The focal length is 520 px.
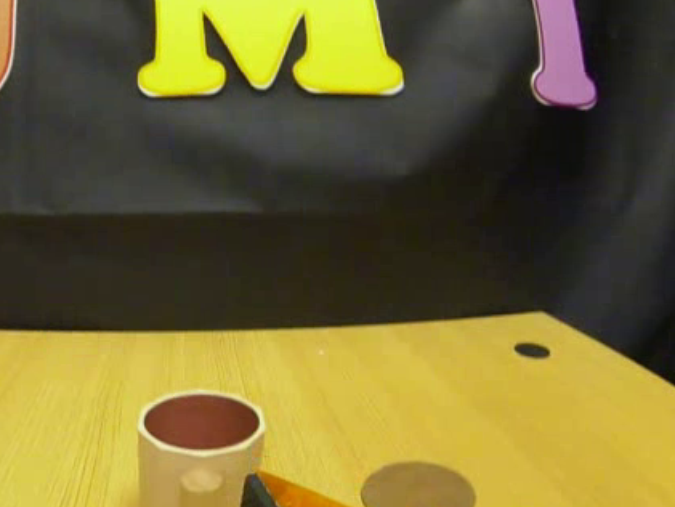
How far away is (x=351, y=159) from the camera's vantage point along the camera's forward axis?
649 millimetres

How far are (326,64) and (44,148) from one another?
379mm

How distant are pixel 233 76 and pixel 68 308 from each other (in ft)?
1.304

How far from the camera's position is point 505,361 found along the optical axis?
60.8cm

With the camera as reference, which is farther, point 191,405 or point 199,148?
point 199,148

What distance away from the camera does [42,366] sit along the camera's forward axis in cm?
47.2

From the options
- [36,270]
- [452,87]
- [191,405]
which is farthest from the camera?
[452,87]

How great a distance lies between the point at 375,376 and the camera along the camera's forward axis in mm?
549

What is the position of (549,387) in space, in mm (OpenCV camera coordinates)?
(258, 158, 539)

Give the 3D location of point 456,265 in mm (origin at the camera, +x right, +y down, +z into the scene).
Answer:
(175, 17, 731)

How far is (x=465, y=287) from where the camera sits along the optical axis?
2.438 ft

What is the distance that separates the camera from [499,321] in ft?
2.473

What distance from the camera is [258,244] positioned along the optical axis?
0.631 metres

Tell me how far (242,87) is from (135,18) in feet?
0.559

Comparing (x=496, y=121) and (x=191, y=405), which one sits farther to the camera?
(x=496, y=121)

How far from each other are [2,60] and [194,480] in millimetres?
598

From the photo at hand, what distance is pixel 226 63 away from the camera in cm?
59.5
